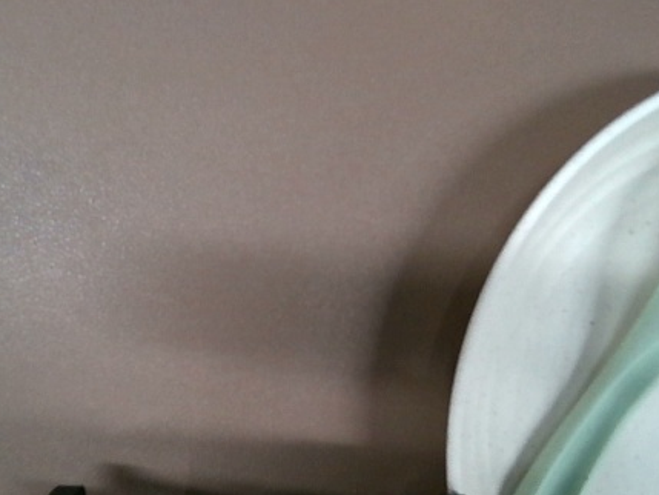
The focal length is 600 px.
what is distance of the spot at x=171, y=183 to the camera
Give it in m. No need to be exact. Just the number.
0.16
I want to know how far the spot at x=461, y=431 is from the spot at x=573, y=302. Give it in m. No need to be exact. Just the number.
0.05
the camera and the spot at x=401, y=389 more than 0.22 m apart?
No
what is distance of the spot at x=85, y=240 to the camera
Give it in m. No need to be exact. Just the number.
0.16
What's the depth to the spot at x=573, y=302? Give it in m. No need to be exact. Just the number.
0.17
